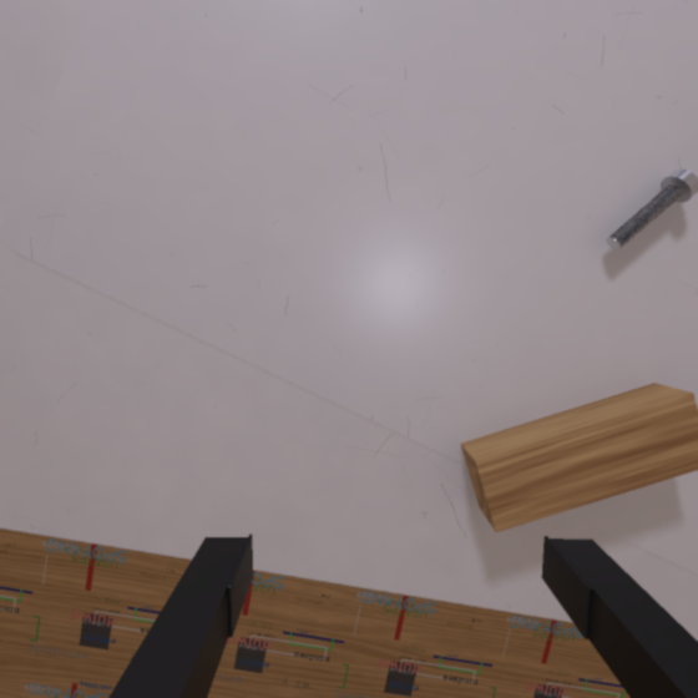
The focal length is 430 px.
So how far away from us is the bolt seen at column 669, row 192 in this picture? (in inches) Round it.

8

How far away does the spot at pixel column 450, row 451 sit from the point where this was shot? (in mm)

225

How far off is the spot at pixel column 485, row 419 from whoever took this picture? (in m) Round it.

0.22

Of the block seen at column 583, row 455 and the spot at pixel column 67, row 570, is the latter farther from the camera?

yes

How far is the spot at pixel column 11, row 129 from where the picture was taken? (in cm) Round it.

20

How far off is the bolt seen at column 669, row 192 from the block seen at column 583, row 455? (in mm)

130

